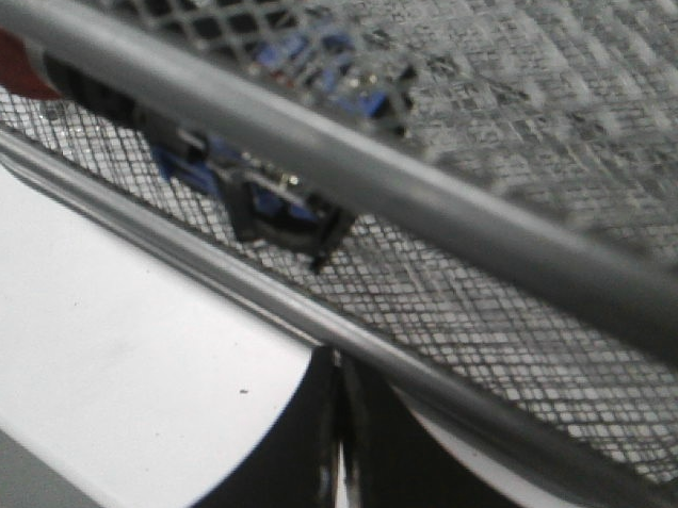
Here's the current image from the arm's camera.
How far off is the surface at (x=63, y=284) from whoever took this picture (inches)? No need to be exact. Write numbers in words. Nine inches
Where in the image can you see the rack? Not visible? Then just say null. (x=371, y=182)
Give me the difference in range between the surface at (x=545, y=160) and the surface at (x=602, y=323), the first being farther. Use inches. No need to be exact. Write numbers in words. Five inches
